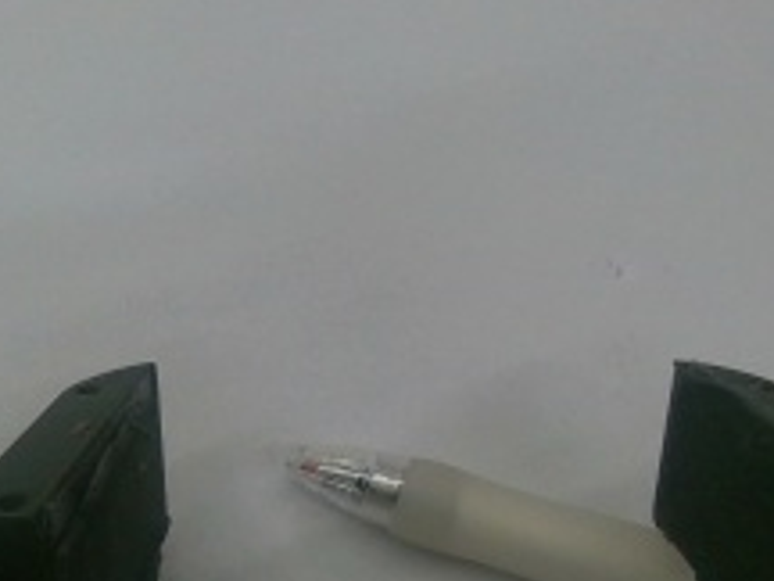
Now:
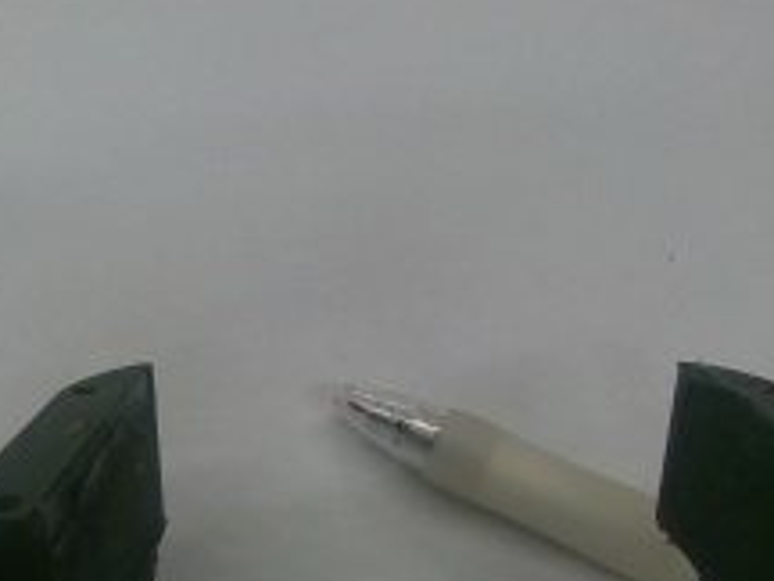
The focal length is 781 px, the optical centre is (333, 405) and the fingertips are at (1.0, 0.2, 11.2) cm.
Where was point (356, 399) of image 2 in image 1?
[309, 462]
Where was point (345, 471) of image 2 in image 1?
[307, 534]
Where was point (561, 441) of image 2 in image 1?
[532, 471]
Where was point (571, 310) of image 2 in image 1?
[527, 330]
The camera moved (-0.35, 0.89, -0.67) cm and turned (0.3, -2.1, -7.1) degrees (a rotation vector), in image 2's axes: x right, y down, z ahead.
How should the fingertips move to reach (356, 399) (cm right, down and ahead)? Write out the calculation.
In image 1: (309, 462)
Lens distortion: small
With the camera's turn undone = (309, 462) rotated by (-0.3, 2.1, 7.1) degrees = (330, 464)
Disparity in y = 464 - 399 = 65 px
Pixels from centre = 464 - 405 = 59 px
Depth = (focal length * move down - pixels from centre * move ahead) / disparity = (781 * 0.89 - 59 * (-0.67)) / 65 = (695.09 - (-39.53)) / 65 = 734.62 / 65 = 11.3 cm
Right of the camera = (x - centre x) * depth / focal length = (356 - 333) * 11.3 / 781 = 0.3 cm
Down from the camera = (y - centre y) * depth / focal length = (399 - 405) * 11.3 / 781 = -0.1 cm
From the fingertips = (right, down, depth) - fingertips = (0.3, -0.1, 11.3) - (1.0, 0.2, 11.2) = (-0.7, -0.3, 0.1) cm
Would the fingertips close on that exact spot? yes
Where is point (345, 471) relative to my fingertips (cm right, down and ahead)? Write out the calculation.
In image 1: (307, 534)
Lens distortion: small
With the camera's turn undone = (307, 534) rotated by (-0.3, 2.1, 7.1) degrees = (320, 536)
Disparity in y = 536 - 471 = 65 px
Pixels from centre = 536 - 405 = 131 px
Depth = (focal length * move down - pixels from centre * move ahead) / disparity = (781 * 0.89 - 131 * (-0.67)) / 65 = (695.09 - (-87.77)) / 65 = 782.86 / 65 = 12.0 cm
Right of the camera = (x - centre x) * depth / focal length = (345 - 333) * 12.0 / 781 = 0.2 cm
Down from the camera = (y - centre y) * depth / focal length = (471 - 405) * 12.0 / 781 = 1.0 cm
From the fingertips = (right, down, depth) - fingertips = (0.2, 1.0, 12.0) - (1.0, 0.2, 11.2) = (-0.8, 0.8, 0.8) cm
Would the fingertips close on that exact spot? maybe
